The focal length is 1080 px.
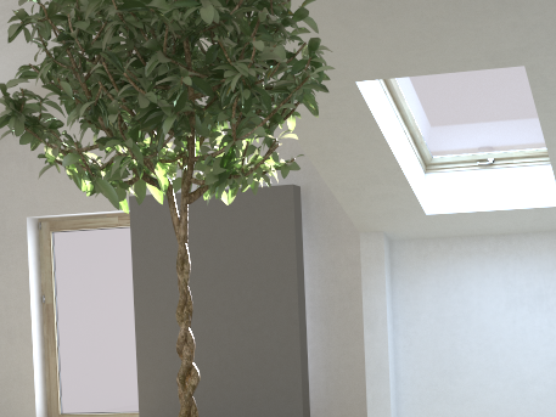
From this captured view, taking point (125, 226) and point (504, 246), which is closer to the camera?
point (504, 246)

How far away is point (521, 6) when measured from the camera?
19.4 feet

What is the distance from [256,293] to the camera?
9.77 meters

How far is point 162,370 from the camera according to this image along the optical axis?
10.0m

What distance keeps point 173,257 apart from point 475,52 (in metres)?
4.49

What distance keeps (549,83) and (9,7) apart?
463 cm

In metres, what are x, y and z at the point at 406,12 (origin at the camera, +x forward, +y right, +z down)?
(6.10, 0.72, -1.08)

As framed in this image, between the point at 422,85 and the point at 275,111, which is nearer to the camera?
the point at 275,111

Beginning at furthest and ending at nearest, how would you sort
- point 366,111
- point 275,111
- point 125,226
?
1. point 125,226
2. point 366,111
3. point 275,111

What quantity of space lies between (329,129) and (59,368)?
16.3 ft

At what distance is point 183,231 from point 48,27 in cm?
54

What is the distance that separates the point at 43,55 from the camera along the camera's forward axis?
1014 cm

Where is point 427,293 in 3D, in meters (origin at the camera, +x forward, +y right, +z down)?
(8.65, 1.20, 0.68)

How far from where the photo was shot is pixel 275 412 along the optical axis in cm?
960

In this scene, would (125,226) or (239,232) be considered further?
(125,226)

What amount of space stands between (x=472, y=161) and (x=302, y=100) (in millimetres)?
5750

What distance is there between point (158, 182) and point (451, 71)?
4.27 m

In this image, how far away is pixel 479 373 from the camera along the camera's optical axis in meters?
8.43

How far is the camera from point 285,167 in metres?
2.74

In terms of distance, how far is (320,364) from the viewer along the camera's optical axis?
982cm

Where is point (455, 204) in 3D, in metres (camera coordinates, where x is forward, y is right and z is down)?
(8.23, 1.35, -0.04)

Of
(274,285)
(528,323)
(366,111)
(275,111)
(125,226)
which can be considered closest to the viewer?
(275,111)

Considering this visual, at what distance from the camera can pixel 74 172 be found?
2.65 meters
